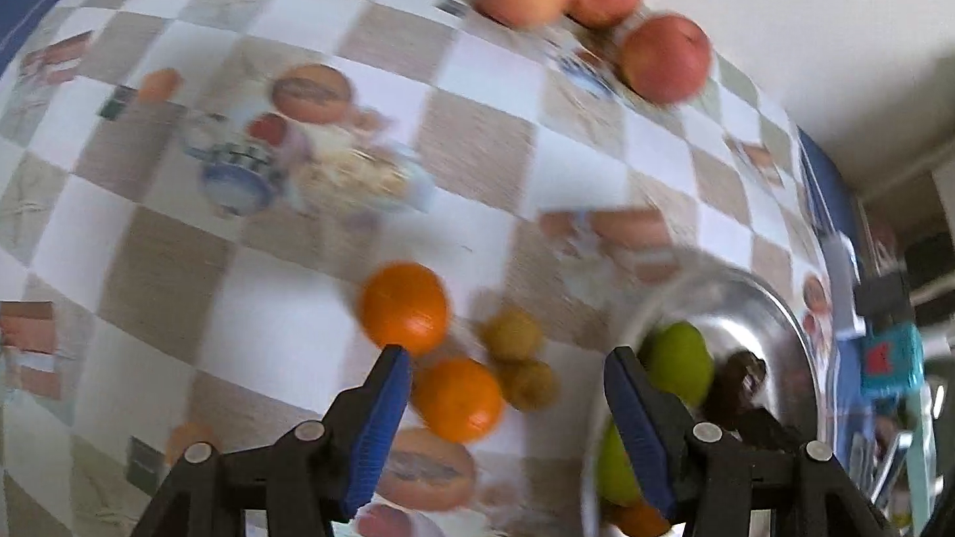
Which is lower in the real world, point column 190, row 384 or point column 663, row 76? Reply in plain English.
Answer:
It's point column 190, row 384.
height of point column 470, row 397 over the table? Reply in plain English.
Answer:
It's 28 millimetres up.
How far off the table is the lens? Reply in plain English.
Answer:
The camera is at 184 millimetres.
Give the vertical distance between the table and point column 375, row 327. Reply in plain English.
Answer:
Its height is 23 millimetres.
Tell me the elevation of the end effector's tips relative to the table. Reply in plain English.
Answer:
The tips are 59 millimetres up.
